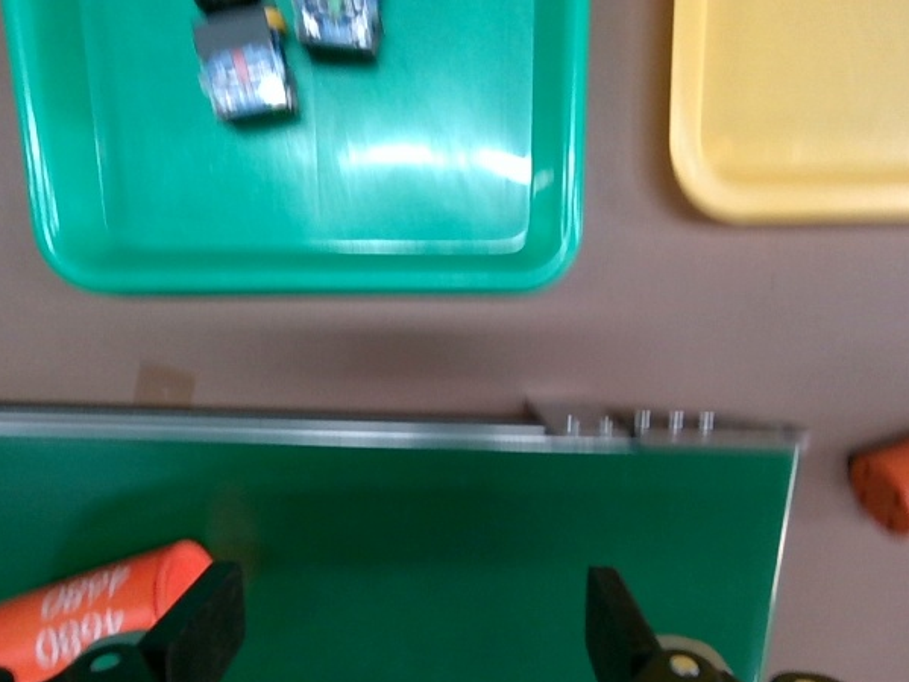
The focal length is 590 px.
Operator question: is the yellow tray at (808, 99) to the gripper's left in this view?
no

What distance is the orange cylinder at (32, 634) from the robot's fingertips? [m]
about 0.152 m

Where does the yellow tray at (808, 99) lie vertically with respect to the gripper's line of approach, according to the wrist camera? [m]
up: 0.176 m

